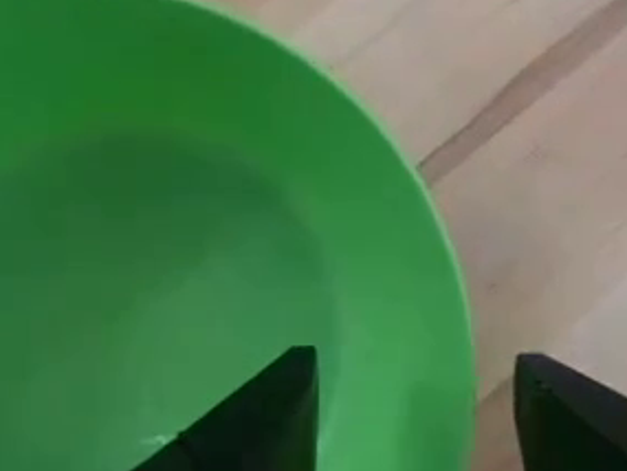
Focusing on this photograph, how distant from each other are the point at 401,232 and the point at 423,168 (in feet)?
0.100

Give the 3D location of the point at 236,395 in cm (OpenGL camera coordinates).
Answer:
(-0.9, -2.0, -8.9)

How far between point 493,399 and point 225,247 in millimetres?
70

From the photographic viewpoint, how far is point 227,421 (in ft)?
0.265

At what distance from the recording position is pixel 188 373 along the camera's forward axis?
152mm

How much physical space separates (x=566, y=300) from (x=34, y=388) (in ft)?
0.384

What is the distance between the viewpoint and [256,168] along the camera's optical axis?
14.8 cm

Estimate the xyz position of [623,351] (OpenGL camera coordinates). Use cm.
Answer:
(7.2, -2.7, -16.0)

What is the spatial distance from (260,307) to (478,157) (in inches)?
2.30

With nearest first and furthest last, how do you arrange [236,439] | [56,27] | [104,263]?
1. [236,439]
2. [56,27]
3. [104,263]

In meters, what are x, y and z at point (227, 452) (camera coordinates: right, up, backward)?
(-0.009, -0.022, -0.072)

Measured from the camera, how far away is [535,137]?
0.520 ft

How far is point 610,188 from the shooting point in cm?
15.9

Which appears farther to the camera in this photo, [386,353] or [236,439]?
[386,353]

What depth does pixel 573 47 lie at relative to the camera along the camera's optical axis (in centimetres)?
15.9

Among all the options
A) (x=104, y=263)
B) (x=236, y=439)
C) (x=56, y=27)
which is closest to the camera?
(x=236, y=439)

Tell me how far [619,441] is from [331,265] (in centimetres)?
8.2

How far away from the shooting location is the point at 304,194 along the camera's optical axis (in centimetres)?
14.6

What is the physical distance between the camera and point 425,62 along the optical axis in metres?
0.157

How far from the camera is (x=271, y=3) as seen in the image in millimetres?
156

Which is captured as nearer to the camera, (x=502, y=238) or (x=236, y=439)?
(x=236, y=439)
